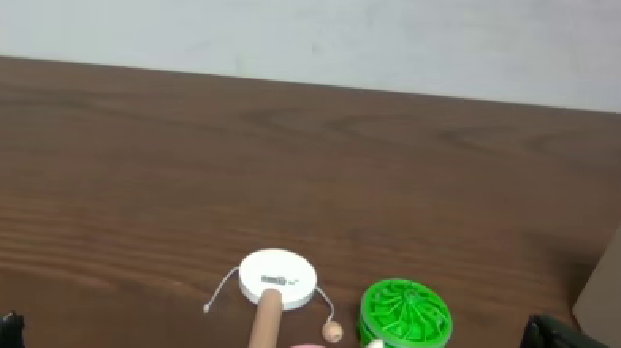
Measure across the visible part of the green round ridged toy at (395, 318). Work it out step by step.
True size ≈ 5.3 cm
Edge pixels: (360, 318), (450, 318)
Size in the image = 450 - 360 = 90 px
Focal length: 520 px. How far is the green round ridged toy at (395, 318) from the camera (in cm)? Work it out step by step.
Depth = focal length * true size / size in the image = 520 * 5.3 / 90 = 30.6 cm
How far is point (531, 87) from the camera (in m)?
0.590
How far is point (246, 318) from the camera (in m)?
0.311
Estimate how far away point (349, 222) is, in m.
0.397
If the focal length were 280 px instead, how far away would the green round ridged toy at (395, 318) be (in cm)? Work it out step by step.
Depth = focal length * true size / size in the image = 280 * 5.3 / 90 = 16.5 cm
